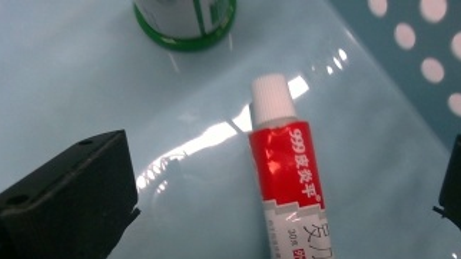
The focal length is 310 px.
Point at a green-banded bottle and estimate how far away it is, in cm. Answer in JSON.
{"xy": [185, 22], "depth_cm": 10.6}
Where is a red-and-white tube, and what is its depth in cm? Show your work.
Position in the image: (297, 215)
Endpoints: (265, 219), (323, 206)
Size in the image = √((323 − 265)² + (219 − 206)²) = 59 px
Actual size ≈ 2.0 cm
Distance = focal length × actual size / size in the image = 310 × 2.0 / 59 = 10.5 cm
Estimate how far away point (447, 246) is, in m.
0.119
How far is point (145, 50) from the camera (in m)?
0.121
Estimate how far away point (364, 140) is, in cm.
12.1
